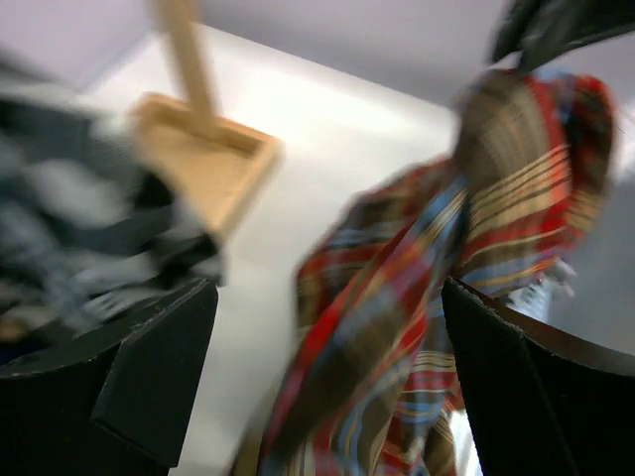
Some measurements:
<question>How long would a straight line from the spot at pixel (160, 198) to the spot at pixel (281, 270) be?
1: 346 millimeters 2: 165 millimeters 3: 37 millimeters 4: 78 millimeters</question>
<answer>1</answer>
<question>Work out how far the spot at pixel (124, 320) is from the camera's viewpoint.
1: 211 millimeters 2: 103 millimeters</question>
<answer>2</answer>
<question>The spot at pixel (35, 43) is how far from the camera?
1: 947 millimeters 2: 1454 millimeters 3: 617 millimeters 4: 2232 millimeters</question>
<answer>3</answer>
<question>Which is the closer of the two, the spot at pixel (94, 95) or the spot at pixel (79, 387)?
1: the spot at pixel (94, 95) 2: the spot at pixel (79, 387)</question>
<answer>2</answer>
